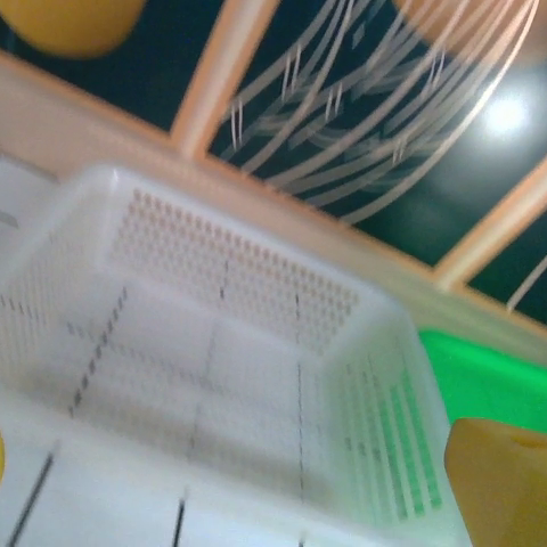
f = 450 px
[request] In image terms, is the white basket located at (192,353) left of the end effector?
[reply] Yes.
[request] How far forward until the jaws are level with the white basket located at (192,353)?
[reply] 0.279 metres.
